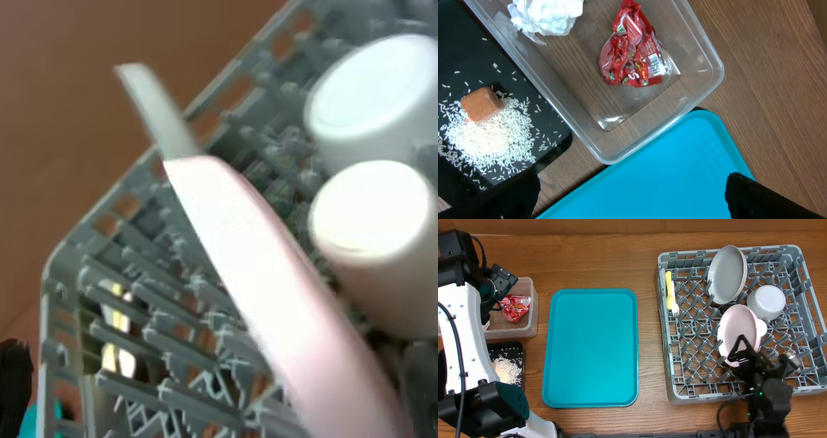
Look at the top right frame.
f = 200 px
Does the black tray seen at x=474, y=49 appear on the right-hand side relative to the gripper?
No.
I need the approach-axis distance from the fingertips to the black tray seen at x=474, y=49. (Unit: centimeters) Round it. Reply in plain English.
The forward offset of the black tray seen at x=474, y=49 from the gripper's fingertips along the approach axis is 21cm.
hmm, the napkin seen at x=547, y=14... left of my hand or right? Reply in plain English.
To bring the tool in line with the napkin seen at x=547, y=14, nudge it left.
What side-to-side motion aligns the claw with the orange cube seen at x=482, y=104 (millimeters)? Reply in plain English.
Lining my fingers up with the orange cube seen at x=482, y=104 takes a sideways move of 201mm to the left.
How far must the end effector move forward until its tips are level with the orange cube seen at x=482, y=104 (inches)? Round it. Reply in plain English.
Counting only the direction the gripper points, the orange cube seen at x=482, y=104 is ahead of the jaw tips by 7in.
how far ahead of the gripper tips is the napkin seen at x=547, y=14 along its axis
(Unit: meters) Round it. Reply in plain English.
To be level with the napkin seen at x=547, y=14, the gripper must still advance 0.17m.
